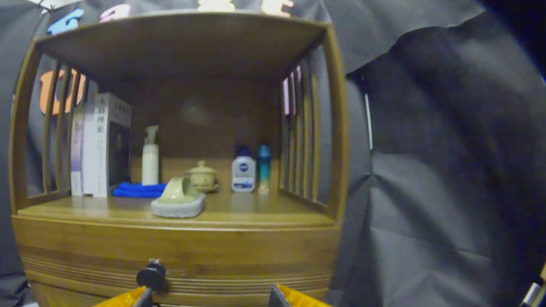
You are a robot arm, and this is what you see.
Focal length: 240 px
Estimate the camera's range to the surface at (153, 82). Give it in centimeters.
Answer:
Roughly 63.1 cm
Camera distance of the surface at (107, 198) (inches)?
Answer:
Roughly 16.7 in
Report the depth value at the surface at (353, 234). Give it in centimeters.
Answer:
Roughly 93.4 cm
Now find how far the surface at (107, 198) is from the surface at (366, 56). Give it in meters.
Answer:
Roughly 1.069 m
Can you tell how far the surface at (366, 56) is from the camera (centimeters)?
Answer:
Roughly 89.2 cm
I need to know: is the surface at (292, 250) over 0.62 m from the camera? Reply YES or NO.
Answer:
NO
